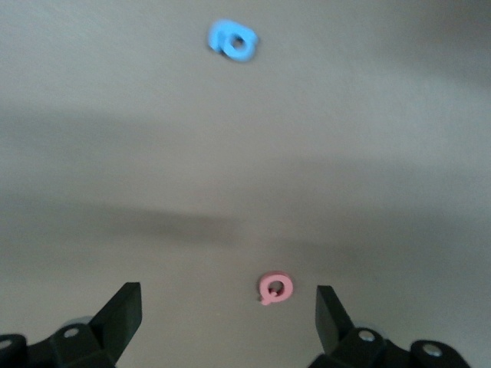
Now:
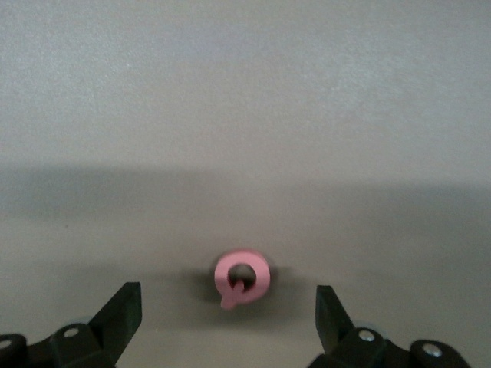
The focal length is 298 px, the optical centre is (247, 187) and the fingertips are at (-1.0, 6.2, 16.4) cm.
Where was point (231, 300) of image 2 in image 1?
[268, 301]
